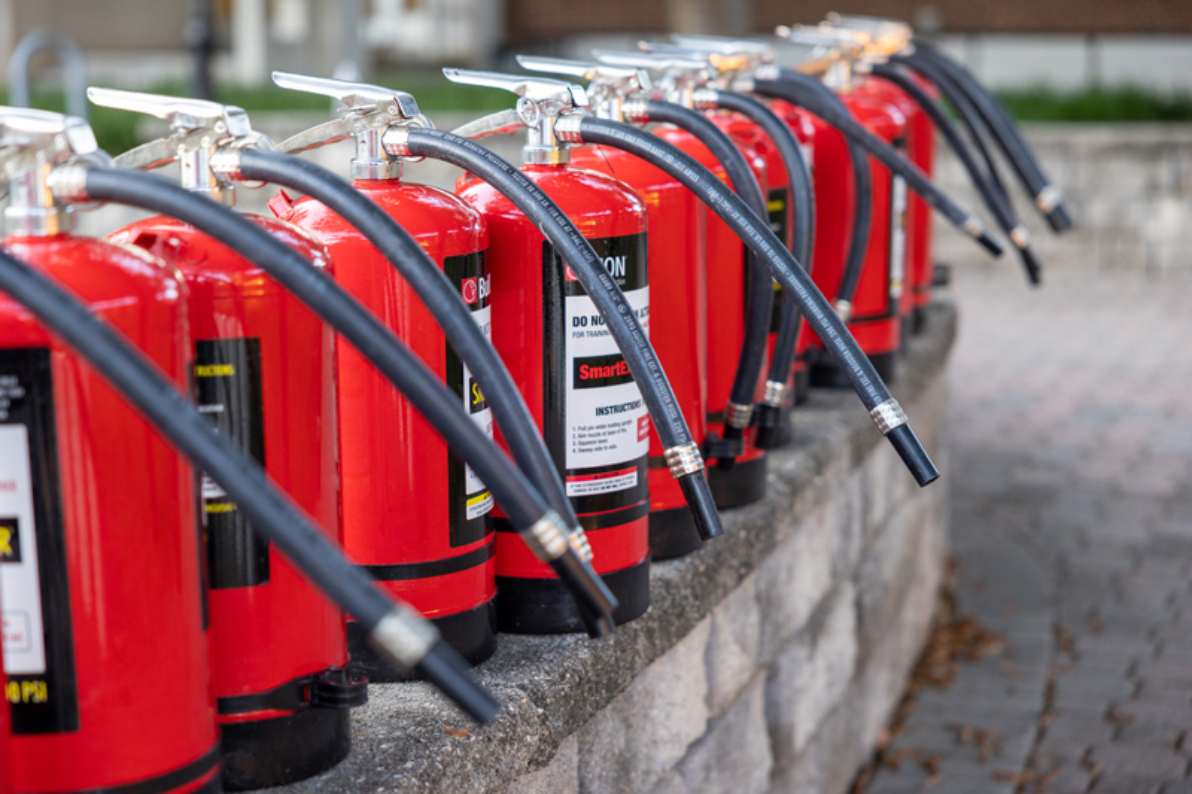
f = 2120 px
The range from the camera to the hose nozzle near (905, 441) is 6 feet.
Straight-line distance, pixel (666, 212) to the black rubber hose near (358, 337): 2 feet.
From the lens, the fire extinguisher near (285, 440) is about 5 feet away.
